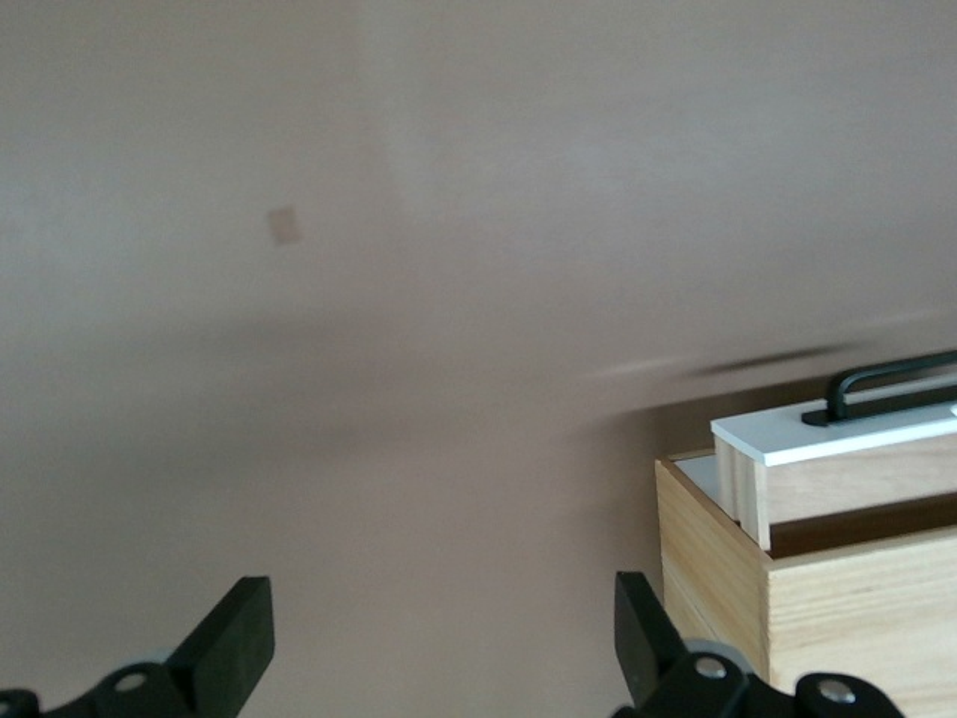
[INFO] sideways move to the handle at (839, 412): 26.6 centimetres right
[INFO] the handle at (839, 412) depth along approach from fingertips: 25.1 centimetres
